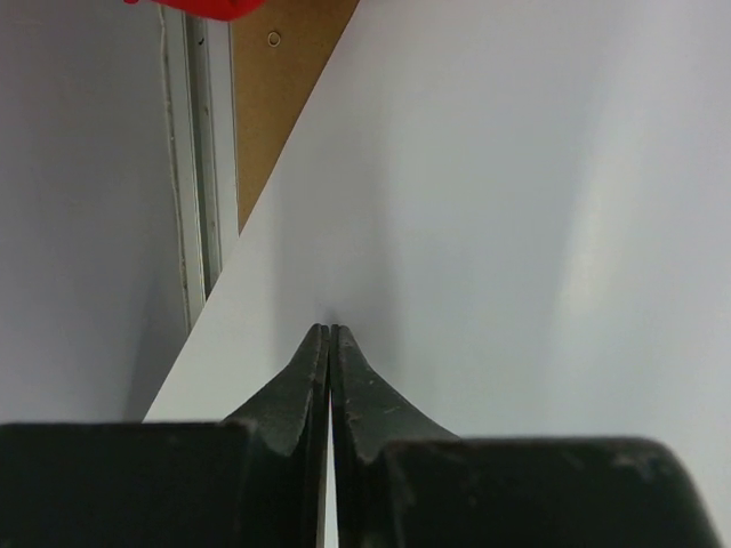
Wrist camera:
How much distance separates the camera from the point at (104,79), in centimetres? About 16.9 centimetres
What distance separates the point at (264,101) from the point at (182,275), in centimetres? About 11.6 centimetres
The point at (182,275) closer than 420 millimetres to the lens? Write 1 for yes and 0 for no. 1
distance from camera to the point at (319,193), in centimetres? About 13.7 centimetres
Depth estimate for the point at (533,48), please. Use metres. About 0.112 metres
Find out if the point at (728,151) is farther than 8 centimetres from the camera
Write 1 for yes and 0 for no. 1
